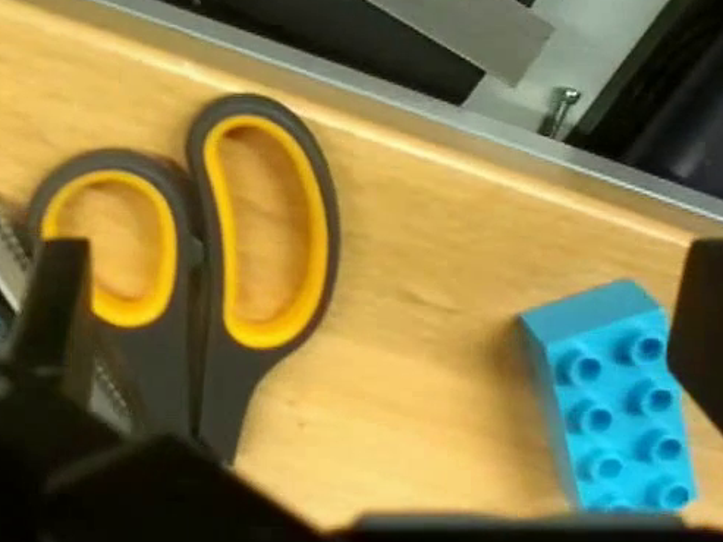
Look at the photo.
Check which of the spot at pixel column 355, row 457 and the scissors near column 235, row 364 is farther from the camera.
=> The spot at pixel column 355, row 457.
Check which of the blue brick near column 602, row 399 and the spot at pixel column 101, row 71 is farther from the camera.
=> The blue brick near column 602, row 399.
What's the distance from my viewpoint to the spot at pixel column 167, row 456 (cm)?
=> 9.4 centimetres.
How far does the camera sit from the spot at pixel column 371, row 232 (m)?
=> 0.291 metres.
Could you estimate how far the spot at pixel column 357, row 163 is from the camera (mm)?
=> 281 millimetres.
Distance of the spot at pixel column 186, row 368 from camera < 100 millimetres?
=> No.
